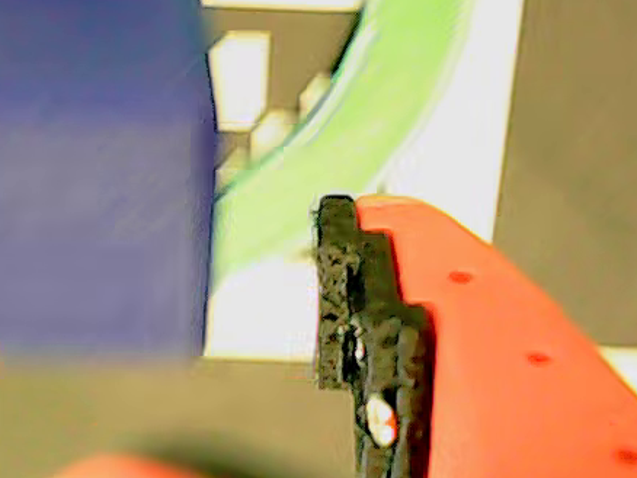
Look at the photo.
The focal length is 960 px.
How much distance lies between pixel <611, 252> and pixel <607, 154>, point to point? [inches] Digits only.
0.5
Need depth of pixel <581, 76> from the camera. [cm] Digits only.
11.2
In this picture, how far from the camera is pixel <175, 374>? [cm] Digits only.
12.6
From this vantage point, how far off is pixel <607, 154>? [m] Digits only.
0.117
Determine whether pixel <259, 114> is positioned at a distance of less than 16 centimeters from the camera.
yes
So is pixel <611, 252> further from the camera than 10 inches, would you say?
no
